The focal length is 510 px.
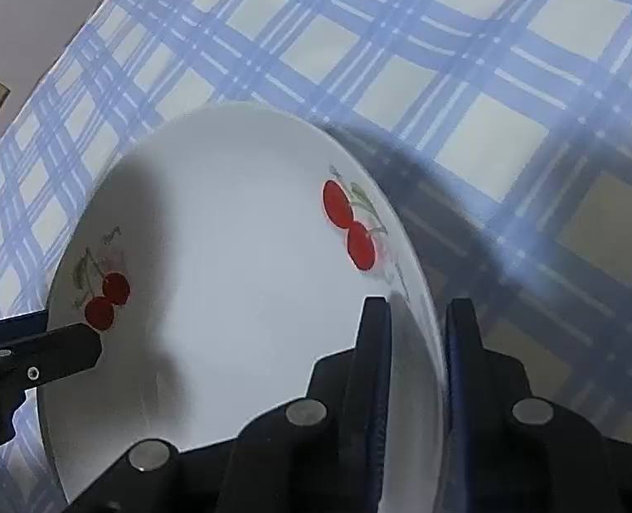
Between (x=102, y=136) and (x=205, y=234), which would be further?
(x=102, y=136)

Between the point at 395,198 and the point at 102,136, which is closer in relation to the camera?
the point at 395,198

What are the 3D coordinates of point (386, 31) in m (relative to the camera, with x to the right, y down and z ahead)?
(0.028, -0.097, 0.206)

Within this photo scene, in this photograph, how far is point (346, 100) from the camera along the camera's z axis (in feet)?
0.676

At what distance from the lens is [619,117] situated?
144mm

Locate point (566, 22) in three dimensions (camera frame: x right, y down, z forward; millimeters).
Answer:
(94, -88, 163)

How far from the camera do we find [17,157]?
0.370 m

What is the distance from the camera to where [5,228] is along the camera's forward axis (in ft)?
1.116

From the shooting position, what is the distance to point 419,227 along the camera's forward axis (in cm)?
17.2

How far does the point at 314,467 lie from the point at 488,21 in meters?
0.178

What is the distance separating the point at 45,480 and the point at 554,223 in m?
0.280

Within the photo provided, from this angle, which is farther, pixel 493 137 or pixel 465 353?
pixel 493 137

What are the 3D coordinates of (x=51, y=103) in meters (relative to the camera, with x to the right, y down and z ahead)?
(-0.222, -0.113, 0.366)

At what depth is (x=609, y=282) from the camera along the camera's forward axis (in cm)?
13.4

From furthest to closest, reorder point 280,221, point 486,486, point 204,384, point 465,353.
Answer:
1. point 204,384
2. point 280,221
3. point 465,353
4. point 486,486

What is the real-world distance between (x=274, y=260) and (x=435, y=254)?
2.08 inches

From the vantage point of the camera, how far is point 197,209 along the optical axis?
18.5 cm

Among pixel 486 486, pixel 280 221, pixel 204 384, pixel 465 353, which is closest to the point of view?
pixel 486 486

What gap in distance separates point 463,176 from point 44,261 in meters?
0.256

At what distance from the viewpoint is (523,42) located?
0.170m

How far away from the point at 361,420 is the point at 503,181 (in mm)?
108

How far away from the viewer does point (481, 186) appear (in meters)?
0.165

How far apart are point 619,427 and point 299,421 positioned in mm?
97
